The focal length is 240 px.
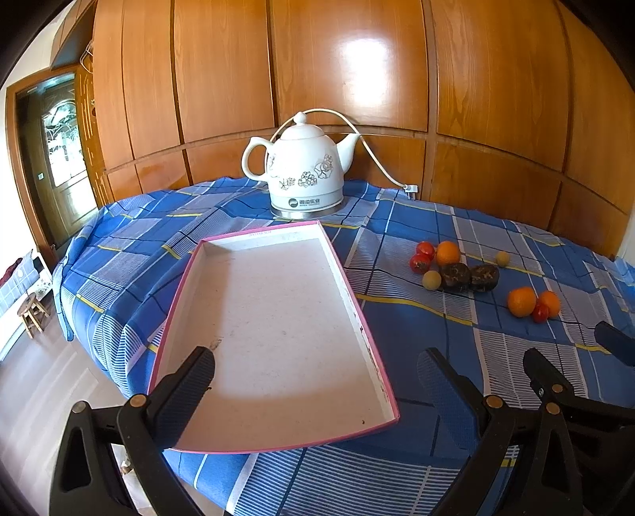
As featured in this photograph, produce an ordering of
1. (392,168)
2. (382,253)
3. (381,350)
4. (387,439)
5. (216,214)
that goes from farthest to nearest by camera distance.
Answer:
1. (392,168)
2. (216,214)
3. (382,253)
4. (381,350)
5. (387,439)

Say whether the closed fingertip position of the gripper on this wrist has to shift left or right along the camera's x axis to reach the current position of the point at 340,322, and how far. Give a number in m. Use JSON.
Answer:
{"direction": "right", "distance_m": 0.025}

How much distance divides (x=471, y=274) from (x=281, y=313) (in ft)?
0.78

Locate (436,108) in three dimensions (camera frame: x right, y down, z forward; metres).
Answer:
(0.269, -0.374, 0.396)

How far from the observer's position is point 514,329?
214 mm

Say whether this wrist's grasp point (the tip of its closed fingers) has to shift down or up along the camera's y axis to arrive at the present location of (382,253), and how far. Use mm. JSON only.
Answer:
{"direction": "up", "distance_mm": 67}

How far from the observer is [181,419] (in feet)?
0.22

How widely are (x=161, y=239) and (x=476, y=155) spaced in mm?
725

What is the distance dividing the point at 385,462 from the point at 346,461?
0.093 feet

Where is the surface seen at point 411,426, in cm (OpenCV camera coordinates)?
(7.3, 11.5, 15.1)

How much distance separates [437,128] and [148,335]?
647mm

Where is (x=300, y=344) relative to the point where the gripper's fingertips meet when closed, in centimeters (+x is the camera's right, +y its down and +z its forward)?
(-1.4, 2.8, 9.1)

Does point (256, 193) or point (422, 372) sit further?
point (256, 193)

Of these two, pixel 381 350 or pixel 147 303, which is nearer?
pixel 381 350

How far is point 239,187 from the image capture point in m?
0.65

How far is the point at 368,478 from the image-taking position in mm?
127

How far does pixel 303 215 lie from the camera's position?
441 mm

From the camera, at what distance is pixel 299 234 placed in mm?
368

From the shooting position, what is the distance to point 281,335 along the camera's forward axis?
23.1cm

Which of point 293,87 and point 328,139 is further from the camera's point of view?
point 293,87

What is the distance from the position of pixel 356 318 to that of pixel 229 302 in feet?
0.49

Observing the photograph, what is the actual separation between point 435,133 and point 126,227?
2.761ft

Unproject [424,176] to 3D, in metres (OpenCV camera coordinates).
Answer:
(0.263, -0.240, 0.510)

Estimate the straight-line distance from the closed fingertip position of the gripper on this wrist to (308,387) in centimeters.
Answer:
7.8

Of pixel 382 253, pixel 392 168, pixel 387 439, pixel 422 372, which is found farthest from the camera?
pixel 392 168

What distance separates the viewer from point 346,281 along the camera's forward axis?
9.67 inches

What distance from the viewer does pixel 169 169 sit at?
2.459 ft
